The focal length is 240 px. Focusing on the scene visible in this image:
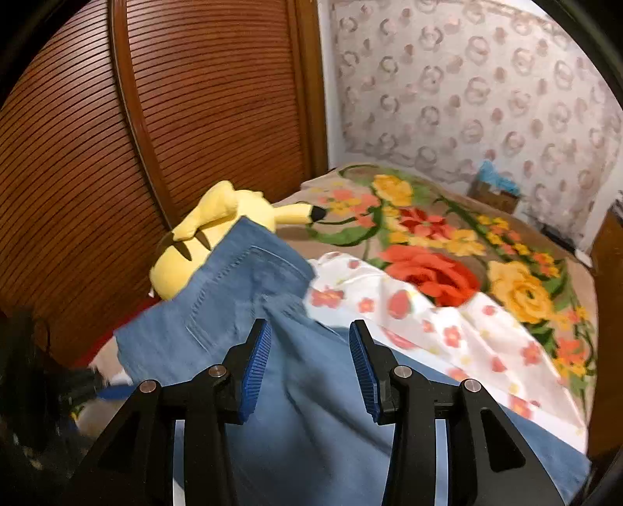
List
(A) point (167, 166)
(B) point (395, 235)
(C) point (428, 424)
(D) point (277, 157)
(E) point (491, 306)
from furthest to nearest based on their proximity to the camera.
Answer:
1. (D) point (277, 157)
2. (B) point (395, 235)
3. (A) point (167, 166)
4. (E) point (491, 306)
5. (C) point (428, 424)

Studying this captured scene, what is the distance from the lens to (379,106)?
141.6cm

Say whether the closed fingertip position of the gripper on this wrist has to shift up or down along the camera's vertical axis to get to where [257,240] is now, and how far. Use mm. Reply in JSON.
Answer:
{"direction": "up", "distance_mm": 67}

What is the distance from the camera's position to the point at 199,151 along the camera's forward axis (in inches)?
26.41

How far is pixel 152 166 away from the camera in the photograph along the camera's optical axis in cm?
56.7

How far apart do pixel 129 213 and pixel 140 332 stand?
54.6 centimetres

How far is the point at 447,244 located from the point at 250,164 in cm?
75.6

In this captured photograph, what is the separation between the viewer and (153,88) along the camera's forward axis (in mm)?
443

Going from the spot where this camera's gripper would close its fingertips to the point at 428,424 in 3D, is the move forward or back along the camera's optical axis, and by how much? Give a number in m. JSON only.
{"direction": "back", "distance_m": 0.077}

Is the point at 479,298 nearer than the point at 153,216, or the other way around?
the point at 479,298

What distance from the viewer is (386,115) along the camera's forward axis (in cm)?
143.1

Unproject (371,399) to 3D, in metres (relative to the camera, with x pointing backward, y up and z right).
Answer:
(-0.072, -0.044, 0.021)

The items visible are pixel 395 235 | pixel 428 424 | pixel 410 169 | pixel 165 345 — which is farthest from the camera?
pixel 410 169

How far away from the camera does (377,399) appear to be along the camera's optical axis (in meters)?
0.068

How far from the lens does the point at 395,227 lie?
0.791 metres

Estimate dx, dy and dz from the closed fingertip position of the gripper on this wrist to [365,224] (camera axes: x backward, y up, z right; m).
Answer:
(-0.664, 0.174, 0.188)

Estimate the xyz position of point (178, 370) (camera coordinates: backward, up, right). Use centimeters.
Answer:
(-20.8, -10.5, -13.0)

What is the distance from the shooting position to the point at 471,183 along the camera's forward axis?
1.313 meters

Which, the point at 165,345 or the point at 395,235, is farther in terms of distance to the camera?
the point at 395,235

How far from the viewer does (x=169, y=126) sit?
1.801 ft

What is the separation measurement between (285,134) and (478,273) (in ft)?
2.899

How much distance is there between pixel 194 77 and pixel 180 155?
0.258 meters

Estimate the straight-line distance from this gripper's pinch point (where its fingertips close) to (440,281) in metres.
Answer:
0.607

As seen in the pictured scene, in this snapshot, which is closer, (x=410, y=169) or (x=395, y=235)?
(x=395, y=235)

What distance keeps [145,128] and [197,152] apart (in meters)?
0.203

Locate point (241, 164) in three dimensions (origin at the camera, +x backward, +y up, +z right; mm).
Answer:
(-821, 373, -243)

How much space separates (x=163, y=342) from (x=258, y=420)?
0.132m
